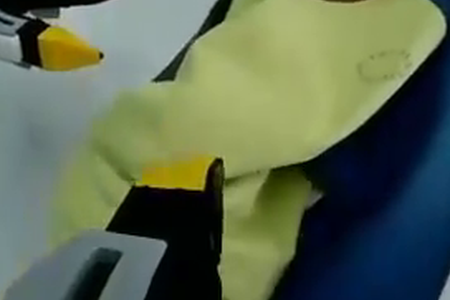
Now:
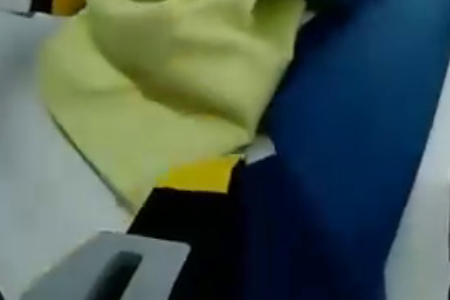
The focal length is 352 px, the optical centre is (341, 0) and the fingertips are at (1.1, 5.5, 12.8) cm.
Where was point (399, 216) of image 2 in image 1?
out of view
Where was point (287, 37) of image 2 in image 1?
[289, 230]
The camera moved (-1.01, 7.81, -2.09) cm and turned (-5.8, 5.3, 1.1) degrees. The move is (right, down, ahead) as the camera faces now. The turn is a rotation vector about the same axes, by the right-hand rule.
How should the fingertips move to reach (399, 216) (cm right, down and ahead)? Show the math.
Match in image 1: out of view, so can't triangulate
Estimated depth: about 11.0 cm
Right of the camera: about 2.1 cm
Down from the camera: about 7.9 cm
Offset = (right, down, depth) - fingertips = (2.1, 7.9, 11.0) - (1.1, 5.5, 12.8) = (1.0, 2.4, -1.8) cm
Would the fingertips close on that exact spot? no
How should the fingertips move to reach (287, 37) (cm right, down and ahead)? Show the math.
Match in image 1: (289, 230)
Lens distortion: too large to triangulate
Estimated depth: about 16.9 cm
Right of the camera = (x - centre x) * depth / focal length = (287 - 341) * 16.9 / 352 = -2.6 cm
Down from the camera = (y - centre y) * depth / focal length = (37 - 0) * 16.9 / 352 = 1.8 cm
Offset = (right, down, depth) - fingertips = (-2.6, 1.8, 16.9) - (1.1, 5.5, 12.8) = (-3.7, -3.7, 4.1) cm
Would the fingertips close on that exact spot? no
